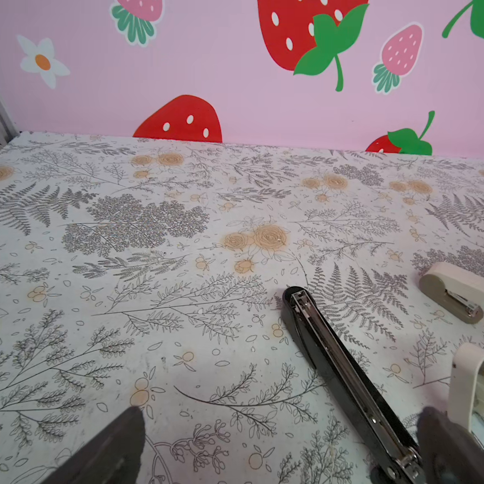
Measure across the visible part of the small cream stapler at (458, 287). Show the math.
True span ~ 4.2 cm
Edges: (445, 308), (470, 272)
Apparent span = sqrt((470 - 445)**2 + (308 - 272)**2) = 44 px
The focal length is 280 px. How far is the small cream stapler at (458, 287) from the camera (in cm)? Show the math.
Depth = focal length * true span / apparent span = 280 * 4.2 / 44 = 26.7 cm
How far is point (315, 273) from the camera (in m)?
0.309
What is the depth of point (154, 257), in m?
0.298
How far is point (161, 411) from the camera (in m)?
0.201
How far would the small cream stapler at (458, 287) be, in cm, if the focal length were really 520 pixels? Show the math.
Depth = focal length * true span / apparent span = 520 * 4.2 / 44 = 49.6 cm
